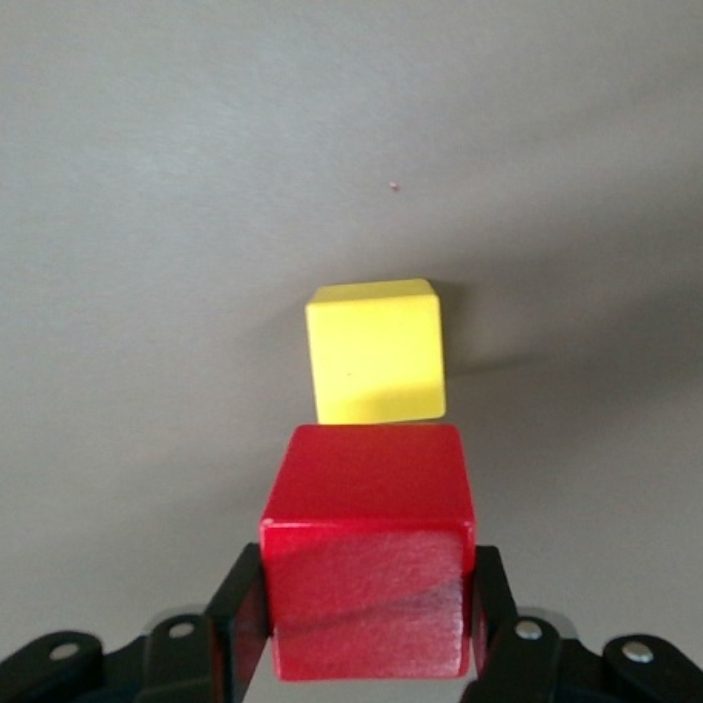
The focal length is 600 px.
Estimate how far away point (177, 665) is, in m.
0.102
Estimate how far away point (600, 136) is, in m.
0.263
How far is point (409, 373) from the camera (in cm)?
23.5
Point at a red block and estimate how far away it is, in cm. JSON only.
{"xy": [366, 528], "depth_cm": 14.0}
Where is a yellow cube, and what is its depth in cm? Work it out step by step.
Position in the image: (374, 333)
Edges: (311, 357), (441, 347)
Apparent size = √((441 - 311)² + (357 - 347)²) = 130 px
Actual size ≈ 5.1 cm
Distance from the camera = focal length × actual size / apparent size = 600 × 5.1 / 130 = 23.5 cm
